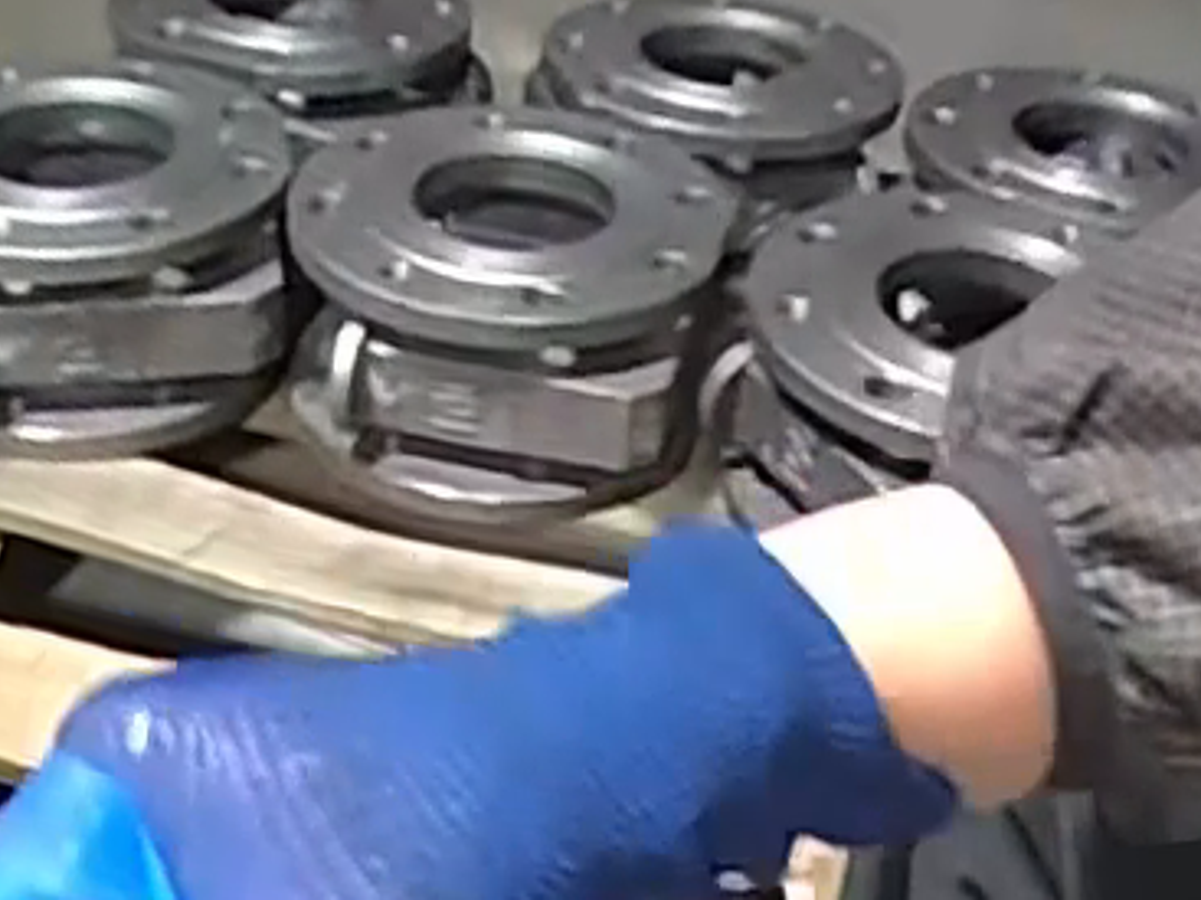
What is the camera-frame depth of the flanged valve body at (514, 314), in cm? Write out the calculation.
Opposite edges: (284, 214), (743, 214)
True size across the view ≈ 23.4 cm
Apparent size = 743 - 284 = 459 px
Focal length ≈ 1870 px
Distance from the camera = focal length · true size / apparent size = 1870 · 23.4 / 459 = 95.3 cm
